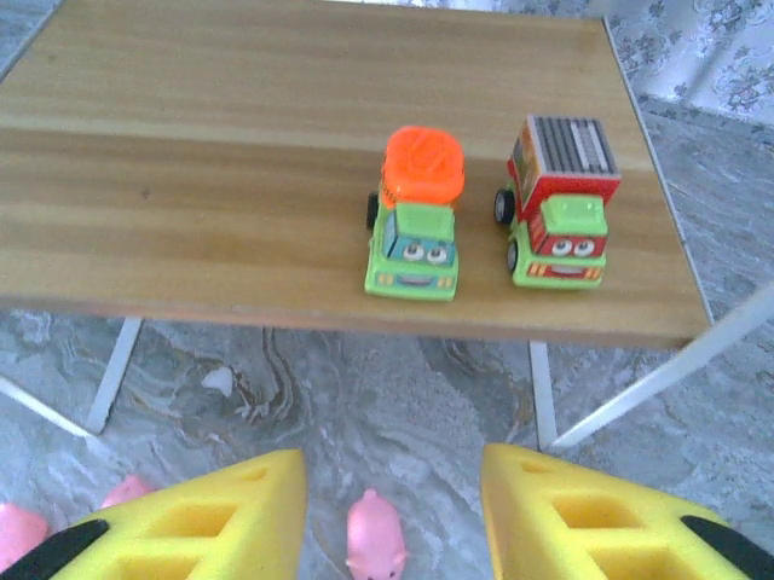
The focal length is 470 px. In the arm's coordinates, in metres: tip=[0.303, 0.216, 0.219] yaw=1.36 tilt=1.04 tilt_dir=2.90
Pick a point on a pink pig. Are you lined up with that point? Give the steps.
Pink pig: at (376, 538)
Going straight down, the gripper lands at: (383, 553)
Error right in the picture ≈ -0.003 m
Error up in the picture ≈ 0.008 m
Picture right, in the arm's axes = (cos(yaw), sin(yaw)) = (cos(1.36), sin(1.36)) = (0.209, 0.978)
Picture up, in the arm's axes = (-sin(yaw), cos(yaw)) = (-0.978, 0.209)
Move = error right × picture right + error up × picture up = -0.003 × (0.209, 0.978) + 0.008 × (-0.978, 0.209) = (-0.008, -0.001) m
Target = tip + move = (0.303, 0.216) + (-0.008, -0.001) = (0.295, 0.215) m
Distance to move = √((-0.008)² + (-0.001)²) = 0.008 m
Lined up (within 0.02 m)? 0.008 < 0.02, so yes
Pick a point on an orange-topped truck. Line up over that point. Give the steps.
Orange-topped truck: at (415, 230)
Going straight down, the gripper lands at: (383, 553)
Error right in the picture ≈ 0.008 m
Error up in the picture ≈ 0.070 m
Picture right, in the arm's axes = (cos(yaw), sin(yaw)) = (cos(1.36), sin(1.36)) = (0.209, 0.978)
Picture up, in the arm's axes = (-sin(yaw), cos(yaw)) = (-0.978, 0.209)
Move = error right × picture right + error up × picture up = 0.008 × (0.209, 0.978) + 0.070 × (-0.978, 0.209) = (-0.067, 0.022) m
Target = tip + move = (0.303, 0.216) + (-0.067, 0.022) = (0.236, 0.238) m
Distance to move = √((-0.067)² + 0.022²) = 0.071 m
Lined up before the move (within 0.02 m)? 0.071 ≥ 0.02, so no
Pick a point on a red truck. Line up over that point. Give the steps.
Red truck: at (559, 218)
Going straight down, the gripper lands at: (383, 553)
Error right in the picture ≈ 0.053 m
Error up in the picture ≈ 0.076 m
Picture right, in the arm's axes = (cos(yaw), sin(yaw)) = (cos(1.36), sin(1.36)) = (0.209, 0.978)
Picture up, in the arm's axes = (-sin(yaw), cos(yaw)) = (-0.978, 0.209)
Move = error right × picture right + error up × picture up = 0.053 × (0.209, 0.978) + 0.076 × (-0.978, 0.209) = (-0.063, 0.068) m
Target = tip + move = (0.303, 0.216) + (-0.063, 0.068) = (0.240, 0.284) m
Distance to move = √((-0.063)² + 0.068²) = 0.093 m
Lined up before the move (within 0.02 m)? 0.093 ≥ 0.02, so no
